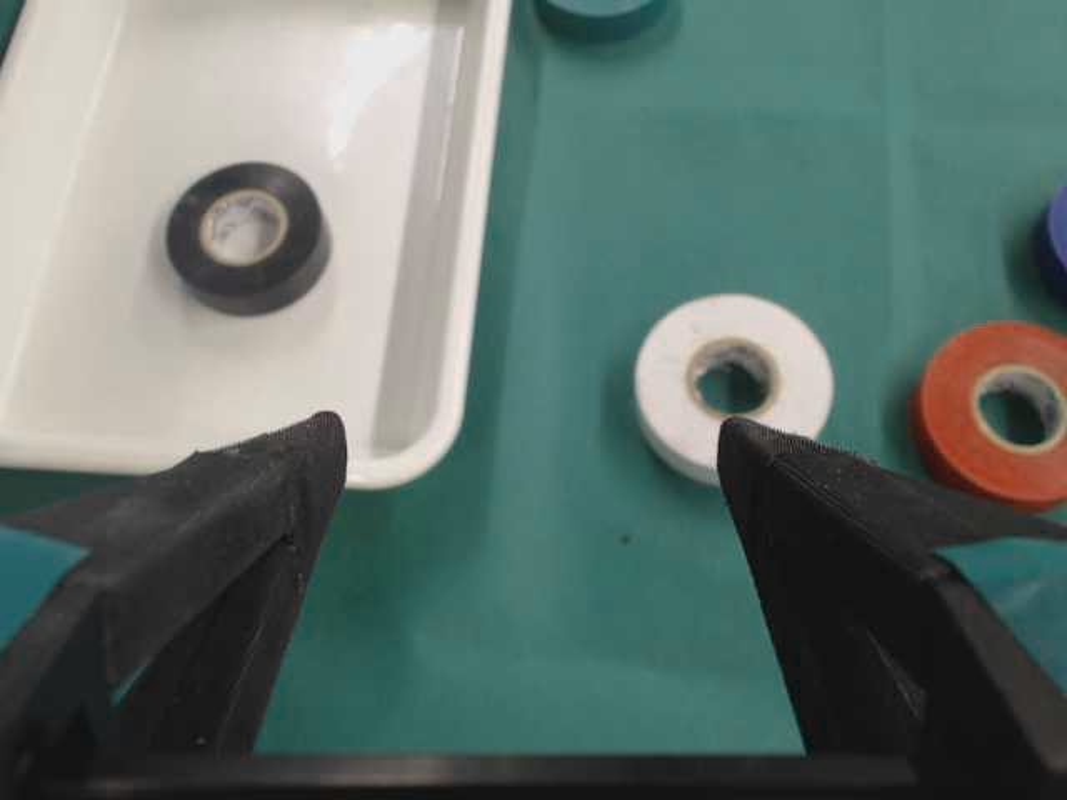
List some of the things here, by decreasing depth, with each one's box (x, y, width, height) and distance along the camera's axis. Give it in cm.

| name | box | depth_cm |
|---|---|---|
| white plastic tray | [0, 0, 510, 488] | 51.2 |
| black tape roll | [167, 163, 163, 152] | 47.0 |
| white tape roll | [635, 295, 199, 190] | 43.0 |
| red tape roll | [912, 322, 155, 190] | 40.7 |

